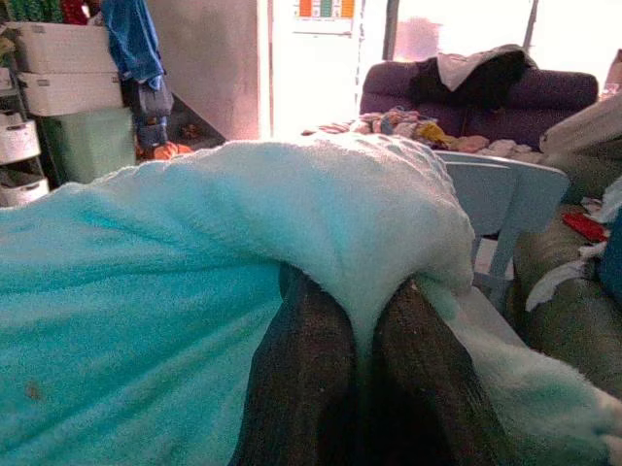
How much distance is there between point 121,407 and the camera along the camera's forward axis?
3.39 inches

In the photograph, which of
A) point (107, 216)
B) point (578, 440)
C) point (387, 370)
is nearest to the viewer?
point (387, 370)

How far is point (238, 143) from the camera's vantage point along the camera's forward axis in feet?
0.368

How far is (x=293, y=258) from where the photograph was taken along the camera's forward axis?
79mm

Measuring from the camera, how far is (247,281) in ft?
0.321

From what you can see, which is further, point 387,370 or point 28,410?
point 28,410

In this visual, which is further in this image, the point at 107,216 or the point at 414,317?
the point at 107,216

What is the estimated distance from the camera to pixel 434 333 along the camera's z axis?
67 mm

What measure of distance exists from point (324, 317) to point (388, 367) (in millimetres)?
13

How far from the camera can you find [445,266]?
3.70 inches

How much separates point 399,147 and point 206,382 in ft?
0.298

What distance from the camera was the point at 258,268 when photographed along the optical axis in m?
0.098

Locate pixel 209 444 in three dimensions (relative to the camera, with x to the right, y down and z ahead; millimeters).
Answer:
(-22, 46, 85)

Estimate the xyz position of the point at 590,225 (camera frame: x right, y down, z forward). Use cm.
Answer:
(80.5, -1.9, 113.4)

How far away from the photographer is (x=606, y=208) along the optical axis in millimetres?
1150

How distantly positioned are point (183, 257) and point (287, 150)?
0.036 m

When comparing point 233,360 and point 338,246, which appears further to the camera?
point 233,360

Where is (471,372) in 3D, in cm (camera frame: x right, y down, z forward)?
(2.6, 2.3, 6.4)

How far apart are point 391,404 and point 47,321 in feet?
0.249

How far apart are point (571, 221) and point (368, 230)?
52.32 inches

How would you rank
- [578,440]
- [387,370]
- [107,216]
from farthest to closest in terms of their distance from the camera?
1. [107,216]
2. [578,440]
3. [387,370]

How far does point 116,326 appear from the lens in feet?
0.298

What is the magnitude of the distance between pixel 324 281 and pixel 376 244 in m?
0.012
